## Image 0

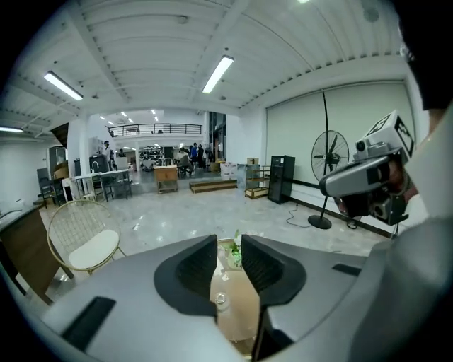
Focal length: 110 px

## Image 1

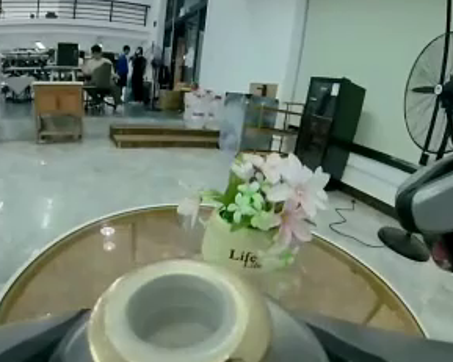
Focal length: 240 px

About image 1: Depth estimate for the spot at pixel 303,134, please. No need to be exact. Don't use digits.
eight feet

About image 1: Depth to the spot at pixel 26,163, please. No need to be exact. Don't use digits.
six feet

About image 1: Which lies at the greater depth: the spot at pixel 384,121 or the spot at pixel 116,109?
the spot at pixel 116,109

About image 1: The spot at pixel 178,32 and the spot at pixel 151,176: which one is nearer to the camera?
the spot at pixel 151,176

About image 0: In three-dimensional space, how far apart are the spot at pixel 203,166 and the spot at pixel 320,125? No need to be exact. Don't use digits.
twenty feet

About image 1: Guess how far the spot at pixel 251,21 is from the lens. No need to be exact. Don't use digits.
eleven feet

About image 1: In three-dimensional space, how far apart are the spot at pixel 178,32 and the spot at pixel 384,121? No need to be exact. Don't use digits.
twenty feet

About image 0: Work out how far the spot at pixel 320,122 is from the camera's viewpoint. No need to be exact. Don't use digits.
five feet

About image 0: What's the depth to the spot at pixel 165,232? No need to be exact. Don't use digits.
four feet

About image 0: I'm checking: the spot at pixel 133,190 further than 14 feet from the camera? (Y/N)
N

